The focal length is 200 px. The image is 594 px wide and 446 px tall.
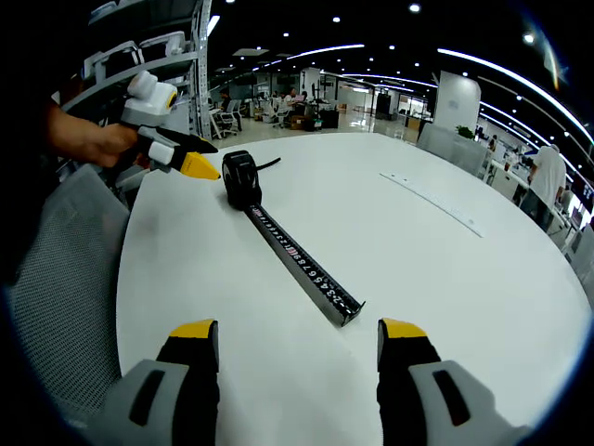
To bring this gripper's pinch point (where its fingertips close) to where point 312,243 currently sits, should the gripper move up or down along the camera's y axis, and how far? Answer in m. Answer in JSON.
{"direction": "up", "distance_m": 0.043}

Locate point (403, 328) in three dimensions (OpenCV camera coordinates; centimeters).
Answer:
(5.2, 5.0, 8.1)

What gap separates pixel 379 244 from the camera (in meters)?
0.257

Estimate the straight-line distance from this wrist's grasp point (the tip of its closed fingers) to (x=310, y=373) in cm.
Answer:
5.8

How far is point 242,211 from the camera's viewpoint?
1.010 ft

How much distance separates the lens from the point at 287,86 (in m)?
4.967

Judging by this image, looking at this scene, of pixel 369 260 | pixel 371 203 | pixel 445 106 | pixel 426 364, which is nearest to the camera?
pixel 426 364

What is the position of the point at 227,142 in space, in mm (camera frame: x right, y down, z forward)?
(-1465, -1737, 3476)

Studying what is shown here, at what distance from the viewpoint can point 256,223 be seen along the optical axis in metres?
0.275

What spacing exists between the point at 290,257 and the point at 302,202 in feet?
0.460

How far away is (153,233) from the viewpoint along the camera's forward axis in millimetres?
256

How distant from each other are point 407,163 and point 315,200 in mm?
445

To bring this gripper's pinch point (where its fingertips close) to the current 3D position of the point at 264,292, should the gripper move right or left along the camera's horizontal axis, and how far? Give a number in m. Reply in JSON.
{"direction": "left", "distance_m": 0.041}

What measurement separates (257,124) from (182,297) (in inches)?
223.82

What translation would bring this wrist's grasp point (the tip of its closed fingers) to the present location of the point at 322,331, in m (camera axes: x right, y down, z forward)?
(0.016, 0.032, 0.037)

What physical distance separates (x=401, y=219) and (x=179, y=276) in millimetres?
345

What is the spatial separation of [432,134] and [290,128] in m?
4.079

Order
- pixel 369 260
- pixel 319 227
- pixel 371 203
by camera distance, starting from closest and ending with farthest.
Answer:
pixel 369 260 < pixel 319 227 < pixel 371 203

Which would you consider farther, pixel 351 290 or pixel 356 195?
pixel 356 195

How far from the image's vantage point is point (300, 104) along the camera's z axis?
4.286 metres

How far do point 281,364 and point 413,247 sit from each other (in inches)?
9.14

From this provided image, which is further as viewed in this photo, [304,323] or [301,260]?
[301,260]

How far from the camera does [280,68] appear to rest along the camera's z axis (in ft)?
15.310

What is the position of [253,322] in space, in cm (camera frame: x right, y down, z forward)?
(-4.4, 8.8, 16.6)

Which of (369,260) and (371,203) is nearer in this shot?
(369,260)

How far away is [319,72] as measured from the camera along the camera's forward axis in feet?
15.417

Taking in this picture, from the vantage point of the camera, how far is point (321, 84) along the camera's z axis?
488.7 centimetres
